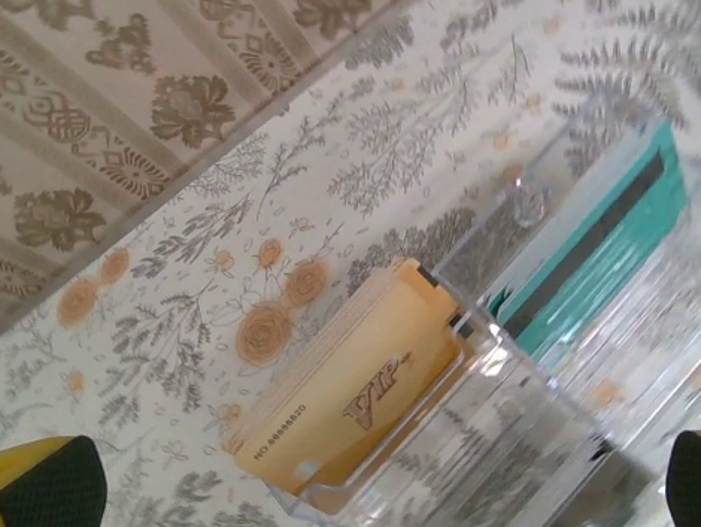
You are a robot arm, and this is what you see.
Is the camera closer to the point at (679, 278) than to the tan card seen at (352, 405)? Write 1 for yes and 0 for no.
0
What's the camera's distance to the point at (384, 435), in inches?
About 8.8 inches
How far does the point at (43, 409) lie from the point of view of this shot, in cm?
About 42.5 centimetres
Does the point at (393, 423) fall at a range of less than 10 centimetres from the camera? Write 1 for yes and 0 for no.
0
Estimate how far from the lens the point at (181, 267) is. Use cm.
About 42.2 centimetres
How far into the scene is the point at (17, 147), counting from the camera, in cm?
About 41.9 centimetres
